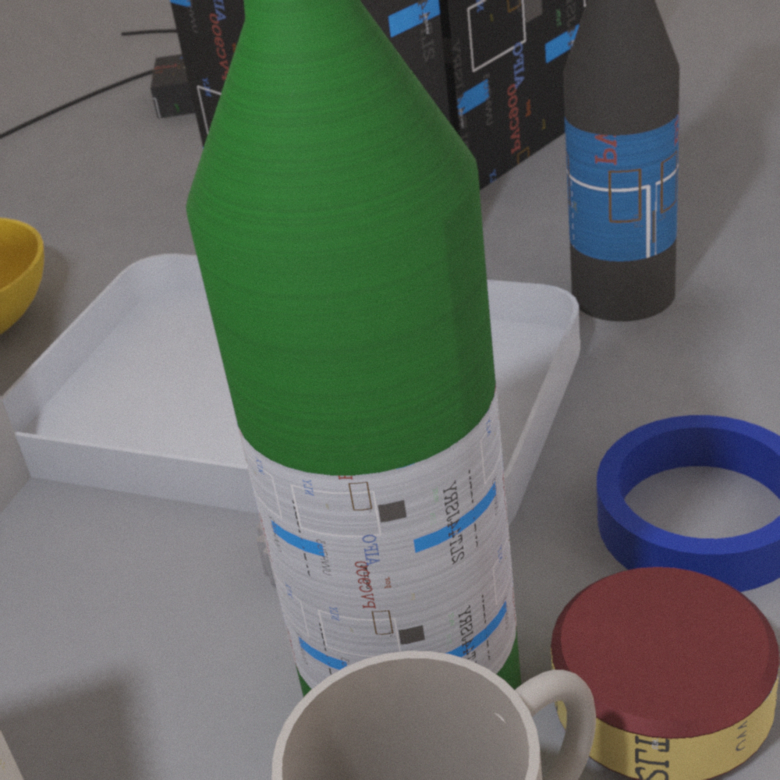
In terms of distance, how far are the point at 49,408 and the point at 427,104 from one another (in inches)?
16.25

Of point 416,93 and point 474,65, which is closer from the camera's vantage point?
point 416,93

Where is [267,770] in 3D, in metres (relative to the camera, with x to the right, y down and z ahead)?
(-0.048, 0.149, 0.487)

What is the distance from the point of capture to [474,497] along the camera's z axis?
408mm

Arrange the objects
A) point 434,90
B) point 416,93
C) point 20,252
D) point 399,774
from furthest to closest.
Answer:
point 20,252, point 434,90, point 399,774, point 416,93

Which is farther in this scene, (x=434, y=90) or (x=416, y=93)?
(x=434, y=90)

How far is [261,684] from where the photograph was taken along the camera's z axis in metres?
0.523

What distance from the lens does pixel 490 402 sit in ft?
1.321

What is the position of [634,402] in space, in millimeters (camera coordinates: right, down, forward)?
(127, 7, 647)

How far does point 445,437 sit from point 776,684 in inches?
6.79

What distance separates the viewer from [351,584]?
412 mm

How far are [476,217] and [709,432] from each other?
0.265 meters

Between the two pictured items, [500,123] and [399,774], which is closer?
[399,774]

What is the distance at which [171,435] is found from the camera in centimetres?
66.7

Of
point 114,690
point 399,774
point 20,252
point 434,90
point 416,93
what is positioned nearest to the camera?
point 416,93

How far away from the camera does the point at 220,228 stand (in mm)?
349

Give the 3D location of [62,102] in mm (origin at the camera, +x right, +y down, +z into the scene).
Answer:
(-285, -250, 1082)

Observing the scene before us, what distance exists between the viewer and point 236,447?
652 millimetres

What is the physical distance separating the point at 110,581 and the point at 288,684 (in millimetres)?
115

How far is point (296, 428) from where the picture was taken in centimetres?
37.7

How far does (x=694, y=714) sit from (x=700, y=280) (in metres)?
0.351

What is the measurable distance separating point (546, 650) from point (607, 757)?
6.6cm

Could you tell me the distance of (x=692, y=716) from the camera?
441 millimetres
